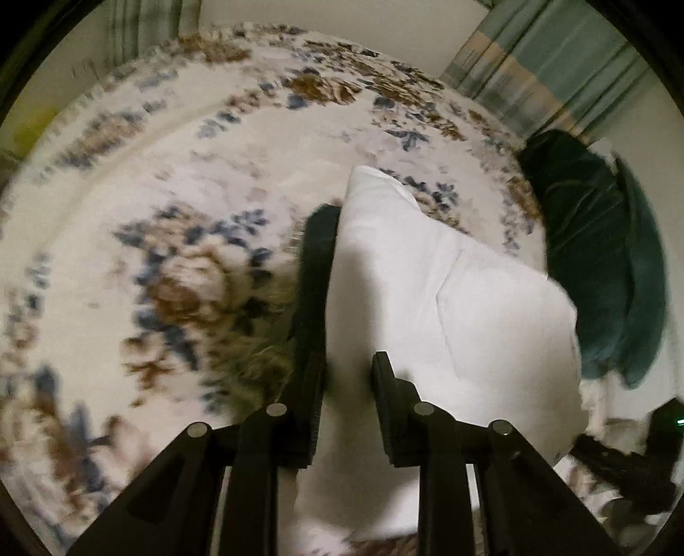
[request] Distance of the floral bedspread at (170,213) from the lens? No need to be exact. Answer absent if you can't see it.
[reply] Maybe 10 inches.
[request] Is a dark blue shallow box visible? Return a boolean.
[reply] False
